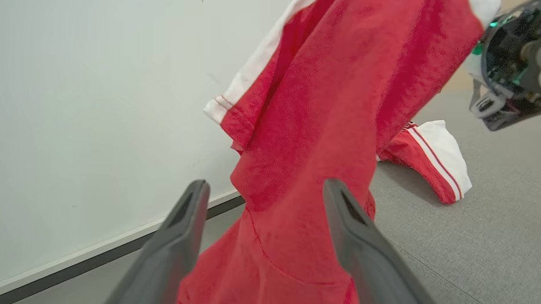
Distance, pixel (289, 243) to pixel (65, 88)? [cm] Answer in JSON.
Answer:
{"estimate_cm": 54.5}
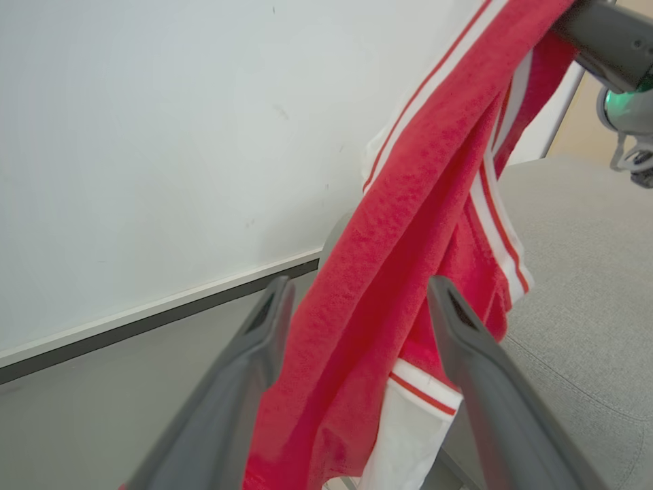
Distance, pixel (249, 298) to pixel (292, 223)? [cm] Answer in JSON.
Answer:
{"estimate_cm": 21.9}
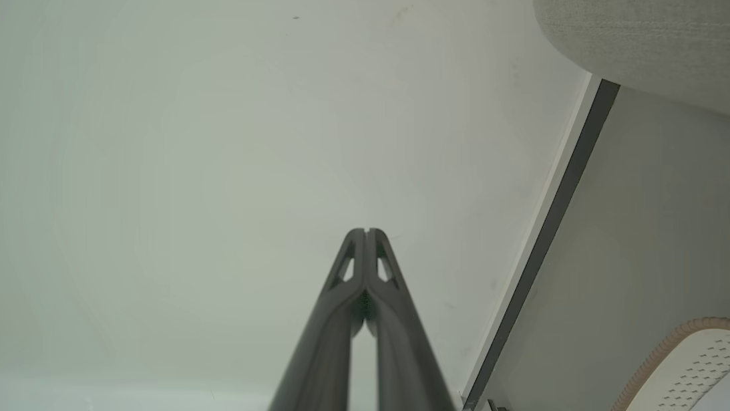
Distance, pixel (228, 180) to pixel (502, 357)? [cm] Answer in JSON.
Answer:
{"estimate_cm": 89.5}
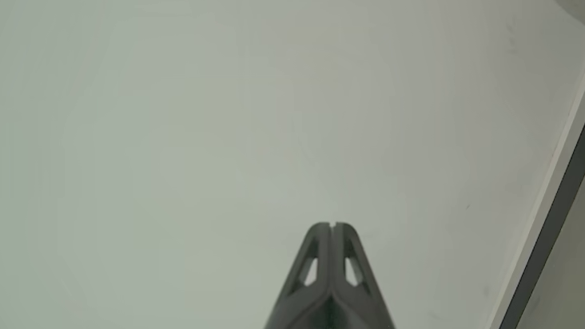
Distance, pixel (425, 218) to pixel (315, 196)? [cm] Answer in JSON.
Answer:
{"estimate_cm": 21.3}
